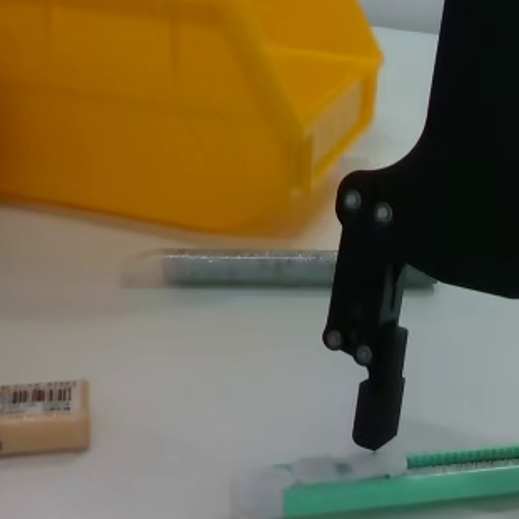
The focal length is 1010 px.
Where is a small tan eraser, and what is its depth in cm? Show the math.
Location: (29, 419)
Edge pixels: (33, 384), (37, 453)
Size in the image = √((37 − 33)² + (453 − 384)²) = 69 px
Actual size ≈ 2.1 cm
Depth = focal length × actual size / size in the image = 1010 × 2.1 / 69 = 30.7 cm
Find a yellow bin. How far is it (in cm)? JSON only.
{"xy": [171, 74], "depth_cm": 43.9}
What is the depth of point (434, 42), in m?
0.834
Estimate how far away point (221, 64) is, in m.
0.428
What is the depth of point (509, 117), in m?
0.242
